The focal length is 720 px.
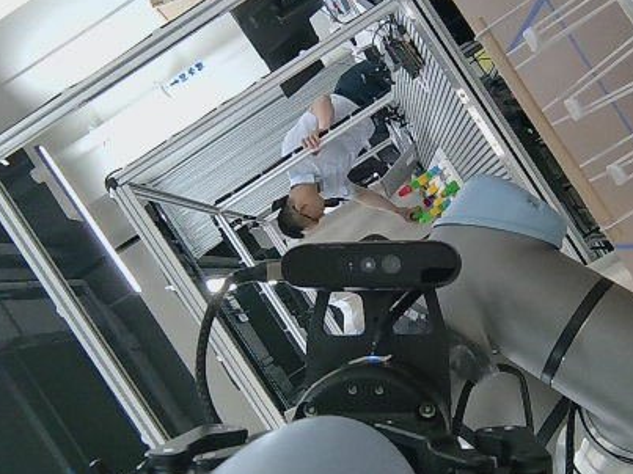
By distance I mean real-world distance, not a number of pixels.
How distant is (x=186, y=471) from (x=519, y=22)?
1.018 metres

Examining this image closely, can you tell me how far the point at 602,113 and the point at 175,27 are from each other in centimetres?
81.4

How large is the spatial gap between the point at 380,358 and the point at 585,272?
0.165 m

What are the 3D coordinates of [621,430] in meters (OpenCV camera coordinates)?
(0.187, 0.119, 0.425)

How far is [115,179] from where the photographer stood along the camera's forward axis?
2.151 meters

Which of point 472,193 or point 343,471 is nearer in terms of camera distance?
point 343,471

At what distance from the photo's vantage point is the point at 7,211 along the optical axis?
1.455 meters

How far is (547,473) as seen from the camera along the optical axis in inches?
8.98

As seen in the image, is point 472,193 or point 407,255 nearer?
point 407,255

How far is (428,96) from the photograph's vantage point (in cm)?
244.5

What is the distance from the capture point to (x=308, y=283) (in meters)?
0.347

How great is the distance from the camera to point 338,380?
12.36 inches

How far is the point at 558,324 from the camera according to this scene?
41.5 centimetres

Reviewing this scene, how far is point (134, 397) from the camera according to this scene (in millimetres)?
1403

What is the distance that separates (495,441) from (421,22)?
73.74 inches

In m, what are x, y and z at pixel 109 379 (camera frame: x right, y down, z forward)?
(-0.388, 0.269, 1.403)

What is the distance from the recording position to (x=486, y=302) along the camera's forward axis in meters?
0.435

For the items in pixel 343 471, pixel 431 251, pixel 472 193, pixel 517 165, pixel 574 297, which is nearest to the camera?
pixel 343 471

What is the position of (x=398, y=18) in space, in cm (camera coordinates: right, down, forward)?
(23.8, -63.6, 211.5)

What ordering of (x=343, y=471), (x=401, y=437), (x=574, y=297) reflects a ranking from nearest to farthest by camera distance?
(x=343, y=471) < (x=401, y=437) < (x=574, y=297)

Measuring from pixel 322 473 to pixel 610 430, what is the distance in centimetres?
35.2

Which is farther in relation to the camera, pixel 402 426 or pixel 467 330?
pixel 467 330

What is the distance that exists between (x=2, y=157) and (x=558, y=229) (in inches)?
50.66
